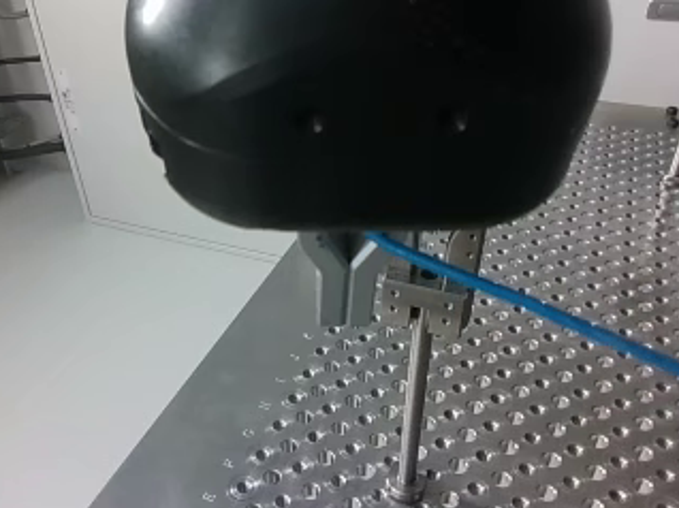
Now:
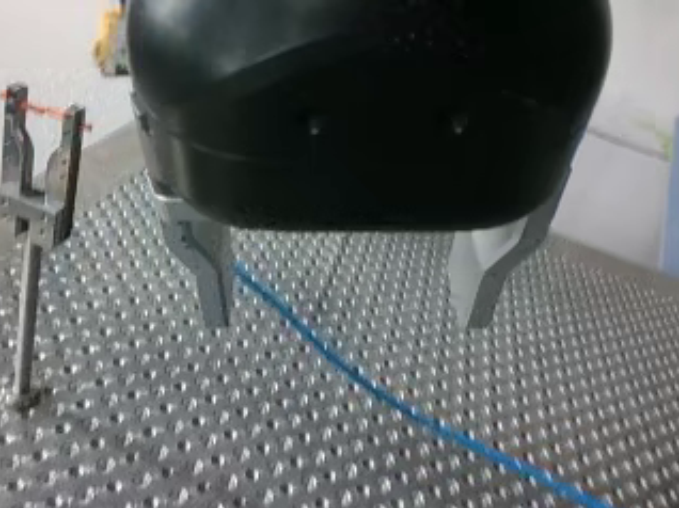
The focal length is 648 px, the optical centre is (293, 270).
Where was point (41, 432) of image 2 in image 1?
out of view
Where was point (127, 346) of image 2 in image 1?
[489, 404]
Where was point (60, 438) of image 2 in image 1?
out of view
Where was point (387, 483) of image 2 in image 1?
out of view
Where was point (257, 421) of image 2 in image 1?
out of view
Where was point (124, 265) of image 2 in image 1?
hidden
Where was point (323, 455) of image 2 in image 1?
out of view
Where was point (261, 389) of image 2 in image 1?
[674, 440]
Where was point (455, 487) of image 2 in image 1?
out of view
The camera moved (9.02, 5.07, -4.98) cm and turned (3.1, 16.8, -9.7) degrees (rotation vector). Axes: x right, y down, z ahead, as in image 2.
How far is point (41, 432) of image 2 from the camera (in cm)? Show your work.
In image 1: out of view, so can't triangulate
Depth by eye: about 33.4 cm
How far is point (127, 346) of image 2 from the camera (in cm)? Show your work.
In image 1: (489, 404)
Lens distortion: small
Without the rotation = (489, 404) rotated by (-3.1, -16.8, 9.7) degrees = (268, 450)
Disparity in x = 268 - 127 = 141 px
Pixels from centre = 268 - 293 = -25 px
Depth = (focal length * move right - pixels from centre * move ahead) / disparity = (648 * 9.02 - (-25) * (-4.98)) / 141 = (5844.96 - 124.5) / 141 = 5720.46 / 141 = 40.6 cm
